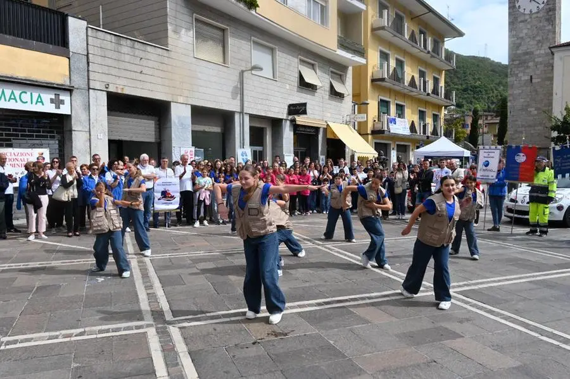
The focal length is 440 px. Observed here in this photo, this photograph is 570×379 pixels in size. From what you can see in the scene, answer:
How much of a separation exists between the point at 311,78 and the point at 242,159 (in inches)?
290

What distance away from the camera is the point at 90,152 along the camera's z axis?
13211 millimetres

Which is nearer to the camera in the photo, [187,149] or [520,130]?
[187,149]

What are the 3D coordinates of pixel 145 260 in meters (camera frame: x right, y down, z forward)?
(-2.48, 1.26, 7.88)

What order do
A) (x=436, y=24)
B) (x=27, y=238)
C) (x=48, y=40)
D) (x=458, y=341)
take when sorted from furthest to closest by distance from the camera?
(x=436, y=24)
(x=48, y=40)
(x=27, y=238)
(x=458, y=341)

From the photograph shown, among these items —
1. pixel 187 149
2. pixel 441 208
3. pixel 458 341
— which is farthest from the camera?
pixel 187 149

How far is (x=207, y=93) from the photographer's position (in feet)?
55.3

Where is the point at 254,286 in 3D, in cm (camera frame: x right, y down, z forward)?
(-34, 108, 494)

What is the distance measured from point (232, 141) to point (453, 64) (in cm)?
2869

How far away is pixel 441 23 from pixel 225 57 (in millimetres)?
24960

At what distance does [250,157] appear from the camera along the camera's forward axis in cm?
1722

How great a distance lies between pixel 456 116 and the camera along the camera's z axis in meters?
65.2

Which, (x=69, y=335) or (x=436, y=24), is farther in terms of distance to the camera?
(x=436, y=24)

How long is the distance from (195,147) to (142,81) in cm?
375

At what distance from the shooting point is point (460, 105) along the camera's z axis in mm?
76188

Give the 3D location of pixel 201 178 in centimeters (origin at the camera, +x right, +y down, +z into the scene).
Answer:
(-231, -30, 1234)

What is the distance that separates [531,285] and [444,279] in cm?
209

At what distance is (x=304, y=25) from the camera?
814 inches

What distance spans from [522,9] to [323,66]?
905 inches

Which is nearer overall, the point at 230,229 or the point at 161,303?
the point at 161,303

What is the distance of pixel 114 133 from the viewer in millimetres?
14484

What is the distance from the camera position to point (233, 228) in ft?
36.2

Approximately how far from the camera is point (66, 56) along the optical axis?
12.6m
